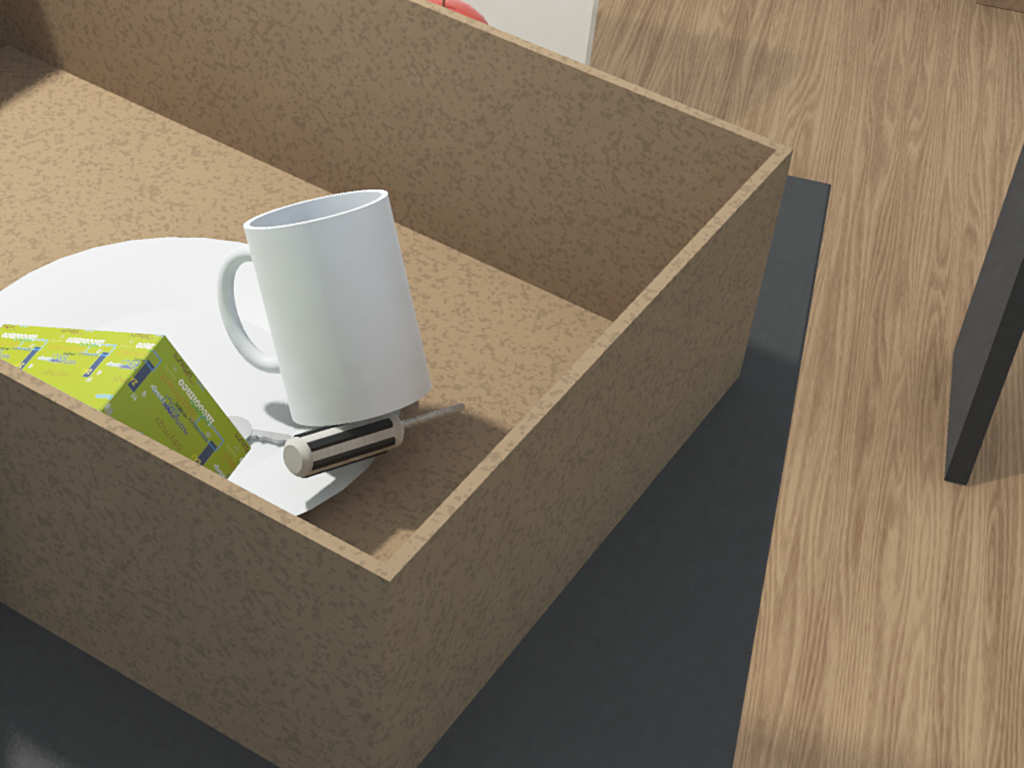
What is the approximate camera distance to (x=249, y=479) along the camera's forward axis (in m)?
1.02

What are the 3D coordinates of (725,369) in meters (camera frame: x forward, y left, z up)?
(1.100, -0.128, 0.009)

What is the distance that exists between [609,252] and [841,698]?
1.14 meters

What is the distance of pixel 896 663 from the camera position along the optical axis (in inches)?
85.62

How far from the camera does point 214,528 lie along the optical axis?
2.641ft

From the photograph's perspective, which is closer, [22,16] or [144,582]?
[144,582]

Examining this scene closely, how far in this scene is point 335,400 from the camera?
990 millimetres

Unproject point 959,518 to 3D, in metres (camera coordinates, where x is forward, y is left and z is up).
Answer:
(2.368, -0.578, -0.174)

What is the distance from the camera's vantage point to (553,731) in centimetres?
92.0

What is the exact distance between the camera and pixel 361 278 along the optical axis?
3.204ft

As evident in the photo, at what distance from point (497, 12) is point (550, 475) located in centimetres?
168.9

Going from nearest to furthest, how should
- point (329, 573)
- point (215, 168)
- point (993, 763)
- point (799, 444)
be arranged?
point (329, 573), point (215, 168), point (993, 763), point (799, 444)

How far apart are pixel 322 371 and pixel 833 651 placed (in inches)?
52.27

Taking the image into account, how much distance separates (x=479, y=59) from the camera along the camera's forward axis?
3.612 feet

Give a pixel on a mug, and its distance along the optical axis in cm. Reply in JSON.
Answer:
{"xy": [331, 308], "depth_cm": 97.6}

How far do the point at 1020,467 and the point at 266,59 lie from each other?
154.5 centimetres

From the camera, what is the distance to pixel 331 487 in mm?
1006

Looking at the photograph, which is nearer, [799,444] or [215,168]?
[215,168]
